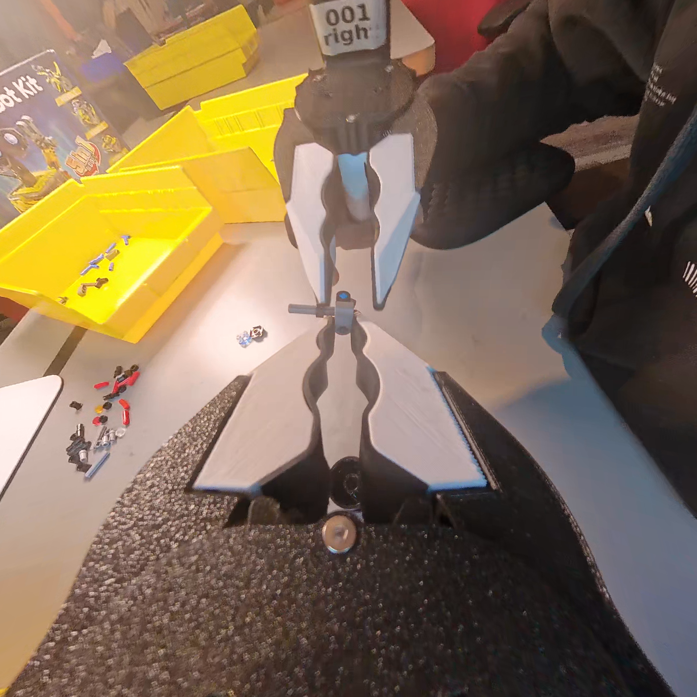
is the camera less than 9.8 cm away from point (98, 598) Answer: Yep
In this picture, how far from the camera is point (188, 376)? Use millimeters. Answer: 301 mm
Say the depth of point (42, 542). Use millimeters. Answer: 240 mm
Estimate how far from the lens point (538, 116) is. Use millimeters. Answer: 290 mm
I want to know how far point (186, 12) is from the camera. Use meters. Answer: 0.962 m
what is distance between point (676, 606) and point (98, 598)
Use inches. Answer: 8.7 in
